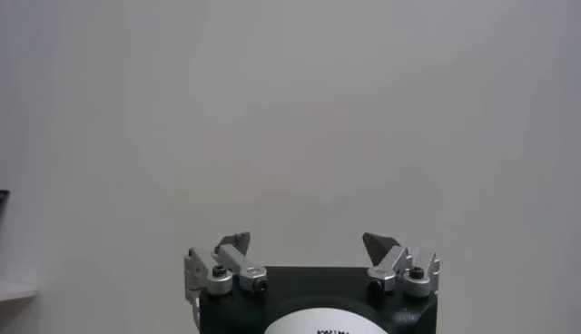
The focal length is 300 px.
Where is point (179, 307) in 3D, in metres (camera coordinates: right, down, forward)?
(-0.247, 0.299, 0.636)

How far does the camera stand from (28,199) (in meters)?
0.871

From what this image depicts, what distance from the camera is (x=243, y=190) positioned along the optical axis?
645 mm

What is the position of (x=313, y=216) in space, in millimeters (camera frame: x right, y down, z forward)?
(39, 94, 583)

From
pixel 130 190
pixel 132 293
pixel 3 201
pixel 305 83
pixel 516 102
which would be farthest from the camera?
pixel 3 201

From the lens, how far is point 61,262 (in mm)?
779

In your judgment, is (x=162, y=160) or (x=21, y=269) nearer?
(x=162, y=160)

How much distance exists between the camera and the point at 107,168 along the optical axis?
0.790 metres

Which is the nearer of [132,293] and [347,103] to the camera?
[347,103]

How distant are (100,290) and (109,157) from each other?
0.337 metres

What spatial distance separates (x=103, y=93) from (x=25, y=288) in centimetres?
55.6

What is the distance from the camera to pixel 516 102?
487 millimetres

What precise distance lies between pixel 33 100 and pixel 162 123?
52.1 cm

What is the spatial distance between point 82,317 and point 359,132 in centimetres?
78.3

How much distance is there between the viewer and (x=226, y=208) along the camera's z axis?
25.70 inches

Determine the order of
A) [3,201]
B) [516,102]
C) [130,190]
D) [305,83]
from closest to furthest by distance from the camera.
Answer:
1. [516,102]
2. [305,83]
3. [130,190]
4. [3,201]

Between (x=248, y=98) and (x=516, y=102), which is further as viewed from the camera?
(x=248, y=98)

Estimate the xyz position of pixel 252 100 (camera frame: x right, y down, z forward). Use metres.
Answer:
(-0.090, -0.149, 0.652)

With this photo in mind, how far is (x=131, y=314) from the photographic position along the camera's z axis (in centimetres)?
67.1

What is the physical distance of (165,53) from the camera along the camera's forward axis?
2.493 ft

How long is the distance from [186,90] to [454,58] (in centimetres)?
58.1

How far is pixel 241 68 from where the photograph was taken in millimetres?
670

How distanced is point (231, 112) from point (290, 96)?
0.144m
